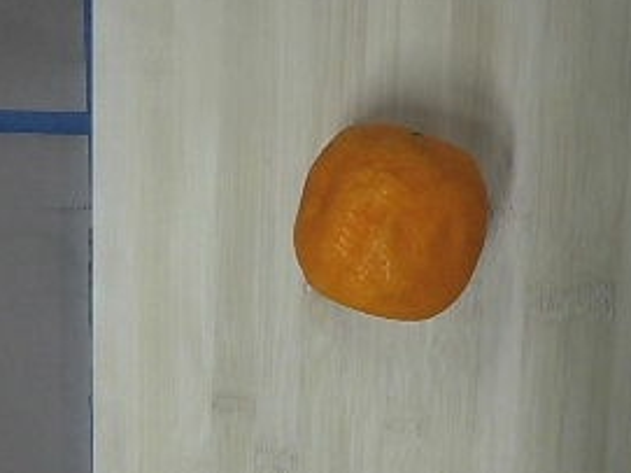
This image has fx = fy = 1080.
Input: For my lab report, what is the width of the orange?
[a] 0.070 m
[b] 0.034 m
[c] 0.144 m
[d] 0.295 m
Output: a
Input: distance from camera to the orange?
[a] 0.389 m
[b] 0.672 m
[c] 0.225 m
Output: a
